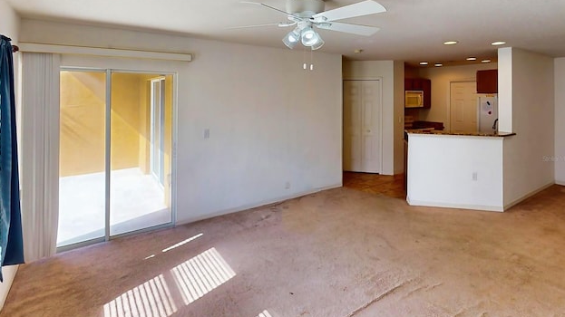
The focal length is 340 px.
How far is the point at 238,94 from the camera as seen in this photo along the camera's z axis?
4675mm

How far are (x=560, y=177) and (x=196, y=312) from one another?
6888 millimetres

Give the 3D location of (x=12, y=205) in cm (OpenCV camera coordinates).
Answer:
(-191, 33, 242)

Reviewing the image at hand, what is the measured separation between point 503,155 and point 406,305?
333 cm

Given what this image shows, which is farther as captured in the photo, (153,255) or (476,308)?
(153,255)

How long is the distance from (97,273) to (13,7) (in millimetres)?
2344

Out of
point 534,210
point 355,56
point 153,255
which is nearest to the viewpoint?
point 153,255

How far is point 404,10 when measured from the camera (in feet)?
10.1

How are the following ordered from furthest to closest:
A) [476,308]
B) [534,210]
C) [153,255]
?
[534,210] → [153,255] → [476,308]

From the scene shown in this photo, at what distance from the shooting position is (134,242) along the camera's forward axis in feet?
12.2

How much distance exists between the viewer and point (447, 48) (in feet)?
16.8

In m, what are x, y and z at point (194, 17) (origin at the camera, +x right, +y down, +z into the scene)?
(-0.85, -1.36, 3.30)

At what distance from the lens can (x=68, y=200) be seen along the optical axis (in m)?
3.62

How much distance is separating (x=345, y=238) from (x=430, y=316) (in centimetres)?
148

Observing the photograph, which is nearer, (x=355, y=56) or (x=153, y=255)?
(x=153, y=255)

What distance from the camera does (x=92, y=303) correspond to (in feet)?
8.16

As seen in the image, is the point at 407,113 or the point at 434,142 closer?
the point at 434,142

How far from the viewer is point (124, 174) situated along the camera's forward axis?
3933 millimetres

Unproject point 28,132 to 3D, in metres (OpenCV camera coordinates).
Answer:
(-2.37, -0.24, 3.21)

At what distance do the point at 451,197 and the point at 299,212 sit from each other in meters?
2.19

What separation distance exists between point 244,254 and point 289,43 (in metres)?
2.02

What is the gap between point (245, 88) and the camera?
4.74 m

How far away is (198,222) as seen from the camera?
4358 millimetres
